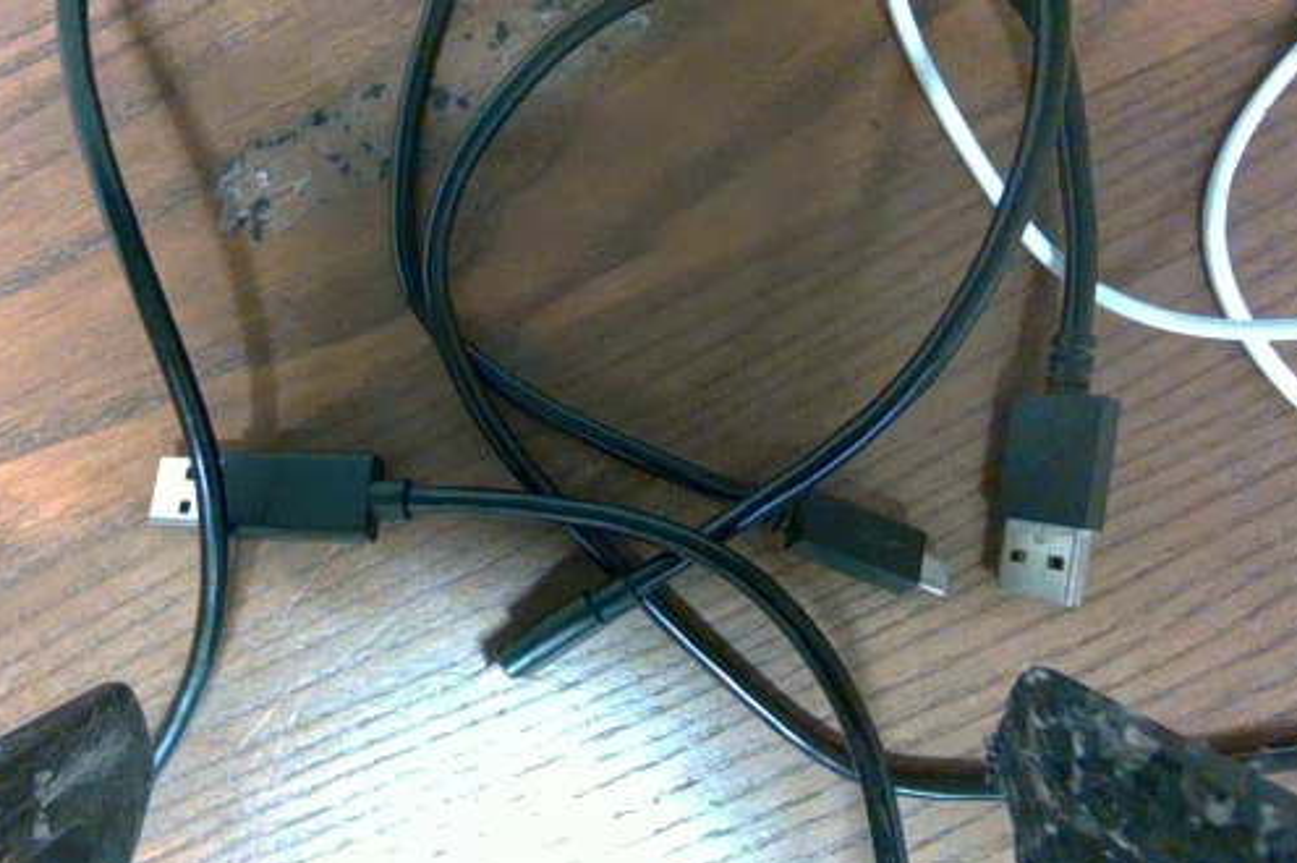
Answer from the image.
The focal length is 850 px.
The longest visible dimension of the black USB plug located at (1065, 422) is 3cm.
